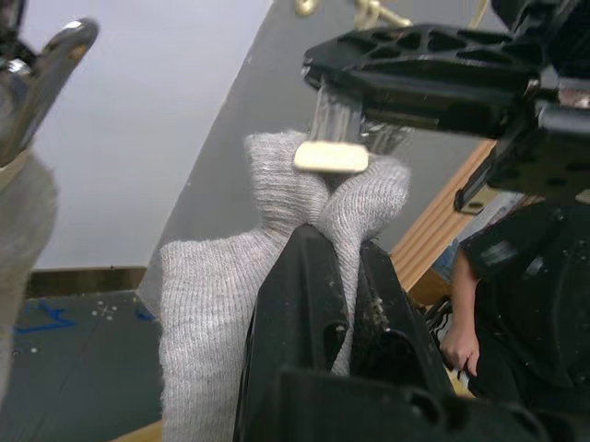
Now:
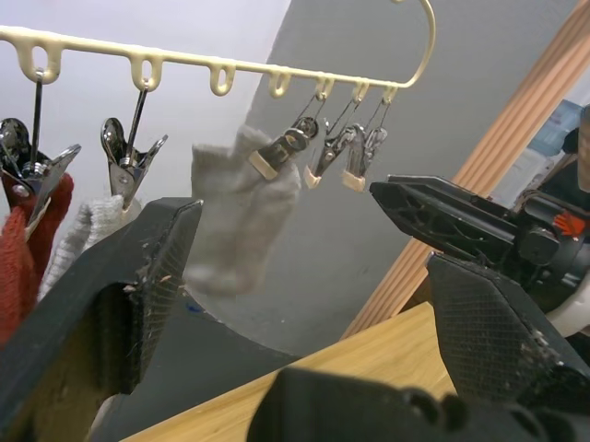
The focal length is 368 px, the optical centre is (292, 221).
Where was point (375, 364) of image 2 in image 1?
hidden
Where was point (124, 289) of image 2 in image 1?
on the gripper
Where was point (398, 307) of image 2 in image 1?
hidden
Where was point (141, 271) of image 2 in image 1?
on the gripper
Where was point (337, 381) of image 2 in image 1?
on the gripper
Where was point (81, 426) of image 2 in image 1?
on the gripper
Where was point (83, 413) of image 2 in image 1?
on the gripper
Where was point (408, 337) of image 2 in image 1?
hidden
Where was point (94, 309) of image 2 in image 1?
on the gripper
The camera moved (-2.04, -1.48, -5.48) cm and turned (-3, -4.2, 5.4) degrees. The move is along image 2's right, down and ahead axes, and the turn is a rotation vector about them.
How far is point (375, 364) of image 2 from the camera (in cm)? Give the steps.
Match in image 1: hidden, so can't triangulate
Depth ≈ 50.2 cm
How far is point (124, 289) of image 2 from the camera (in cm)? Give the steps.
Match in image 1: it moves with the camera, so can't triangulate
Depth ≈ 6.0 cm
